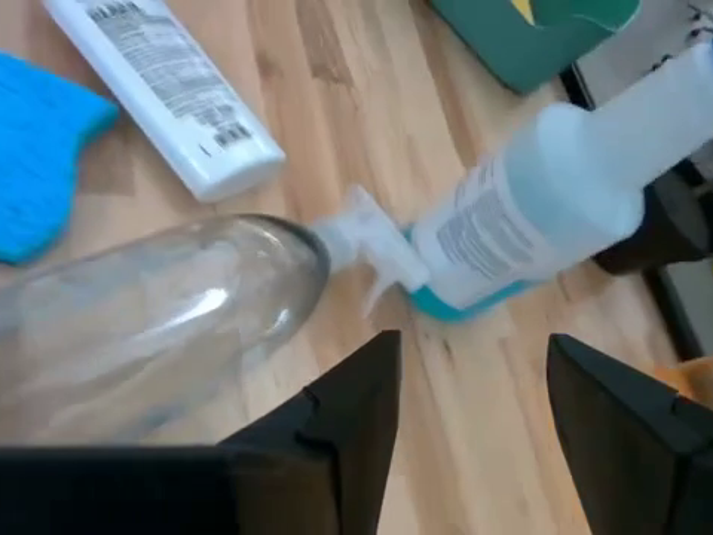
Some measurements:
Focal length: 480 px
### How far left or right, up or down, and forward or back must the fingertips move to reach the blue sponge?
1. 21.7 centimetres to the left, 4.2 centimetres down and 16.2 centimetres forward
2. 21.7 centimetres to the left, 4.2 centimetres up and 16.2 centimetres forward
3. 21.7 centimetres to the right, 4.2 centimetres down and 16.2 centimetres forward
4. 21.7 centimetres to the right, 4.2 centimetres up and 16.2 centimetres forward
2

